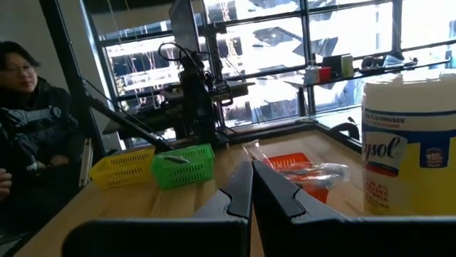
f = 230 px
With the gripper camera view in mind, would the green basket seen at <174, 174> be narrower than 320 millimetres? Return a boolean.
True
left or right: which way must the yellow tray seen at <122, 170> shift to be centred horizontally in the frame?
Right.
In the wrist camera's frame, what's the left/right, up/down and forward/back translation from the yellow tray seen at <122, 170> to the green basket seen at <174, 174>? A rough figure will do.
Right 147 millimetres, down 1 millimetre and back 47 millimetres.
